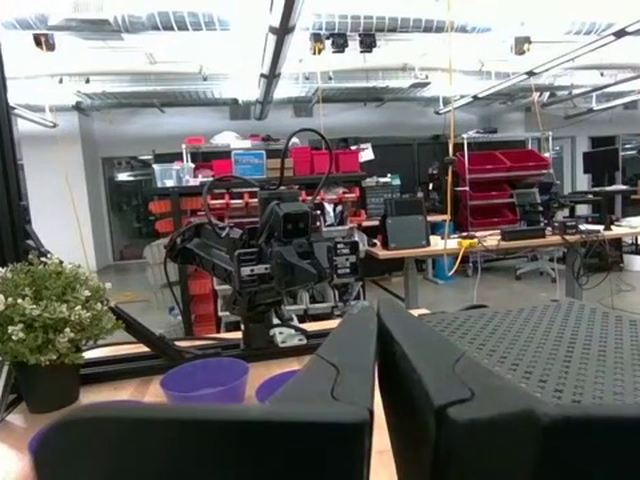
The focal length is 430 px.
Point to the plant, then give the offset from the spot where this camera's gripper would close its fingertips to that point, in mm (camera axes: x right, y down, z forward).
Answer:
(34, 314), offset (-370, 73, 433)

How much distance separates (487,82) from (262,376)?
5.046 metres

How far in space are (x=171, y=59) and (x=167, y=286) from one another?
253.2cm

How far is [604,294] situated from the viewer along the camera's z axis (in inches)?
138.82

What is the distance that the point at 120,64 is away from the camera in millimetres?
4179

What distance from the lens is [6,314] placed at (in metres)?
0.534

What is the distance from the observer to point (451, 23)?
3.721 m

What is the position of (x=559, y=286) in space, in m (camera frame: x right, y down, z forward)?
(1.996, 0.384, 3.541)

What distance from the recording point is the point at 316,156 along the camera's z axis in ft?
8.067

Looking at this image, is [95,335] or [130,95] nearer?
[95,335]

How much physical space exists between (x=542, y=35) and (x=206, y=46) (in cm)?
320.4

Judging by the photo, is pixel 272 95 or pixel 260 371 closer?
pixel 260 371

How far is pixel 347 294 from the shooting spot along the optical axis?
98.33 inches

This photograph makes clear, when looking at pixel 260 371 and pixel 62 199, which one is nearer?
pixel 260 371

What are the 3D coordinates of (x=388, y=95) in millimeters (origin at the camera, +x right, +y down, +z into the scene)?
(775, -1630, 4858)

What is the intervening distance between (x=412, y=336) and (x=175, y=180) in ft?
9.682

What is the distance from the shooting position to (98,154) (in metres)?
4.933

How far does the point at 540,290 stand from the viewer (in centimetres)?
365.5
